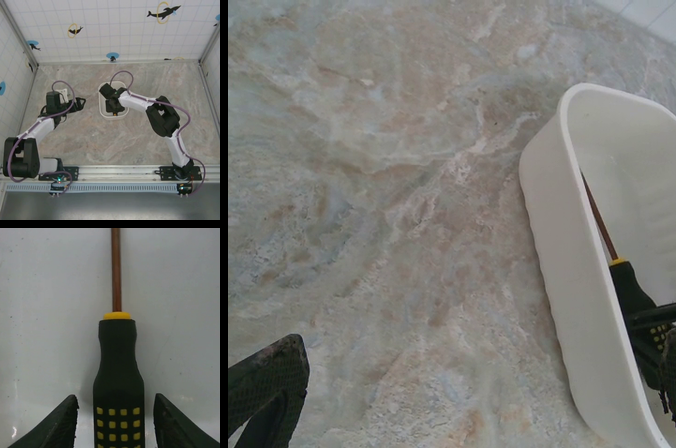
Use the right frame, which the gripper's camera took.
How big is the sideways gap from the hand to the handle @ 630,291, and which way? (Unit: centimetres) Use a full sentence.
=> Taken left-right from the claw, the handle @ 630,291 is located 10.6 centimetres to the right.
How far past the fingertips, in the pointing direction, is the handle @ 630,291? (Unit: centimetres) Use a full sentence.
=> In the pointing direction, the distance still to close between the jaws and the handle @ 630,291 is 14.1 centimetres.
